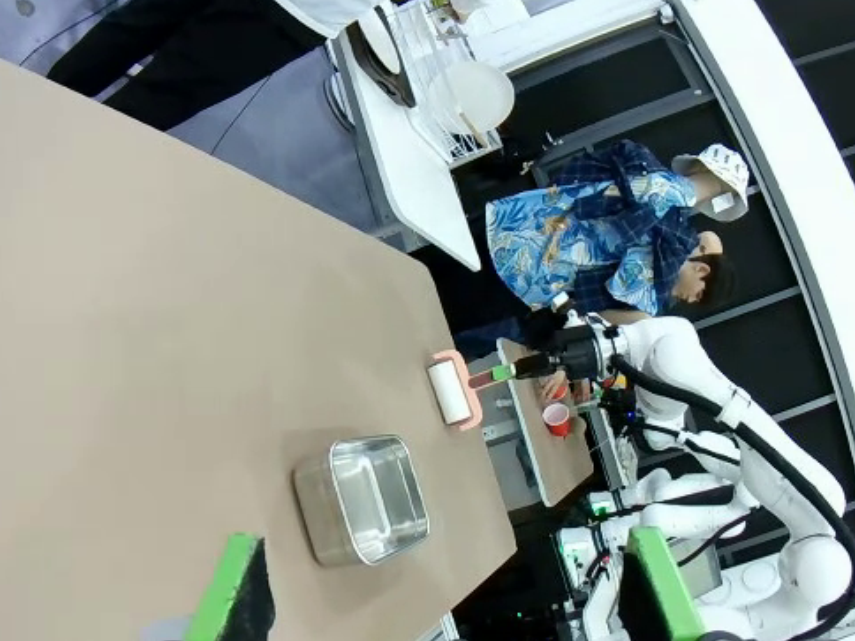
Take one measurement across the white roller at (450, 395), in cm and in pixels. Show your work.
Actual span ≈ 10.2 cm
Edge pixels: (438, 362), (460, 420)
Span in the image = sqrt((460 - 438)^2 + (420 - 362)^2) = 62 px
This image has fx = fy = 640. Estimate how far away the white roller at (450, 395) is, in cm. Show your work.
Distance = focal length * actual span / span in the image = 640 * 10.2 / 62 = 105.3 cm
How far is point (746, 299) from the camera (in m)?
3.970
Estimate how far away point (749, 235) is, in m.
3.937
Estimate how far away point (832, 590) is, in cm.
76.3
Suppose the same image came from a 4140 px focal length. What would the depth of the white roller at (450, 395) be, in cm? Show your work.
Distance = focal length * actual span / span in the image = 4140 * 10.2 / 62 = 681.1 cm
